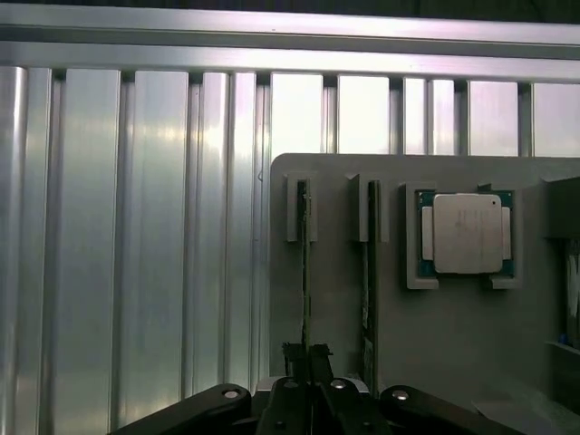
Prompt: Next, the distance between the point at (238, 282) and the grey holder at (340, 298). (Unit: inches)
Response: 2.3 inches.

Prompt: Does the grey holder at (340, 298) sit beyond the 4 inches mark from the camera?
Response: Yep.

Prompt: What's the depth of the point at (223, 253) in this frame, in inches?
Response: 8.2 inches.

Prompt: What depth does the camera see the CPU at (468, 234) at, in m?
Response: 0.189 meters.

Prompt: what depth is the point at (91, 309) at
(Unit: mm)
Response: 203 millimeters.

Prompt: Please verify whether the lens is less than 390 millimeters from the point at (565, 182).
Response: Yep.

